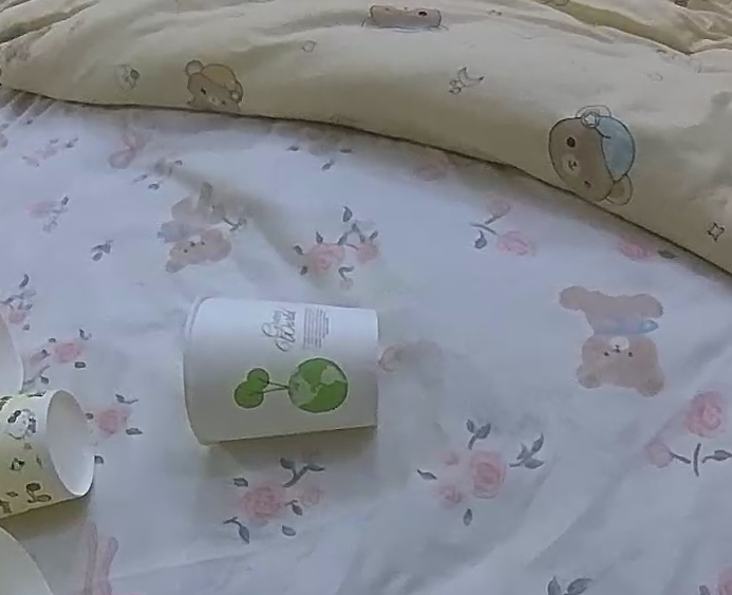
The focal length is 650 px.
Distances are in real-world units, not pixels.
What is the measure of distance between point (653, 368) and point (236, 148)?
1.053 feet

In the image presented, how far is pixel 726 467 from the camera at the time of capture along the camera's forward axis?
243 mm

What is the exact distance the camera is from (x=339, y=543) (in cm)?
25.8

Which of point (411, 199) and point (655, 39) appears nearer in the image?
point (411, 199)

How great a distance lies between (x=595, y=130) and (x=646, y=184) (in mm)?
39

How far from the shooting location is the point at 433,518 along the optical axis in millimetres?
259

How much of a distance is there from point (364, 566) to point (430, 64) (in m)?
0.290

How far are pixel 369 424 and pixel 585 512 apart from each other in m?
0.102

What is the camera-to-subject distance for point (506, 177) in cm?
38.8

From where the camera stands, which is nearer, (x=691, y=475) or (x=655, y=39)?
(x=691, y=475)

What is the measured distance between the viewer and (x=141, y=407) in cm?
32.4

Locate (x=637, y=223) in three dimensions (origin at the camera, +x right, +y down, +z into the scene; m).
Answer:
(0.151, -0.046, 0.339)

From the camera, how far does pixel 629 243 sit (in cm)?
33.6

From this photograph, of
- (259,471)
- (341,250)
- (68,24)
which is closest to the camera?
(259,471)

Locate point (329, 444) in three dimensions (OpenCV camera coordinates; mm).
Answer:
(-17, 67, 294)

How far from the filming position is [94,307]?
39.1cm

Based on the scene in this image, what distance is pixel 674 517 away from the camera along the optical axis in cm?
23.5

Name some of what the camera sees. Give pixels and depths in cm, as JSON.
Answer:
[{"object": "yellow bear-print duvet", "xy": [619, 26], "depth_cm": 43.4}]
